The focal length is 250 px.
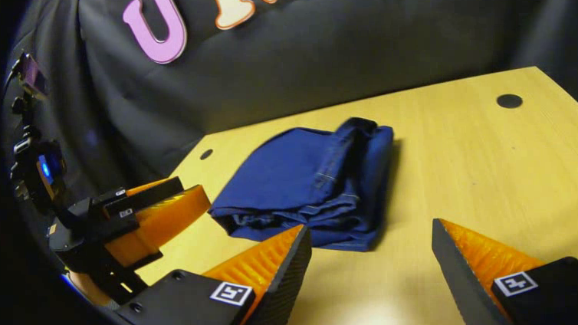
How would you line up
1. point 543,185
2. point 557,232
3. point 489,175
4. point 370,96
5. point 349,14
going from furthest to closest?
point 370,96, point 349,14, point 489,175, point 543,185, point 557,232

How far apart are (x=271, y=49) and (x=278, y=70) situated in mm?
68

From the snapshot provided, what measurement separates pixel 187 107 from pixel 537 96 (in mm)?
1015

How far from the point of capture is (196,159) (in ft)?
2.770

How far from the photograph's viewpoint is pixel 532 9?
0.746 ft

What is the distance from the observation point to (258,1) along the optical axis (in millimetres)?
470

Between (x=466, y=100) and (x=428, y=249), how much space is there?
1.200 ft

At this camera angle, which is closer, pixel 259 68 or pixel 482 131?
pixel 482 131

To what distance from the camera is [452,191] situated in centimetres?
28.7

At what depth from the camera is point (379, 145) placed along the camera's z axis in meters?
0.352

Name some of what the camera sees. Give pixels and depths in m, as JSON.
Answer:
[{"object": "jeans", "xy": [307, 178], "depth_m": 0.362}]

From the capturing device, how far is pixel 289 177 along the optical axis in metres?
0.385

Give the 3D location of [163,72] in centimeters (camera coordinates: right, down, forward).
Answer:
(-46.3, -31.0, 72.4)

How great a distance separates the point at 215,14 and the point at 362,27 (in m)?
0.392

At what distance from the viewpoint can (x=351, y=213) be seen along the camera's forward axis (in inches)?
11.18

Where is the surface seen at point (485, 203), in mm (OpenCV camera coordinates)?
(246, 75, 242)

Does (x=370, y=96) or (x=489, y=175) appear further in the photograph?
(x=370, y=96)

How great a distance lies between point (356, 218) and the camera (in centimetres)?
28.2
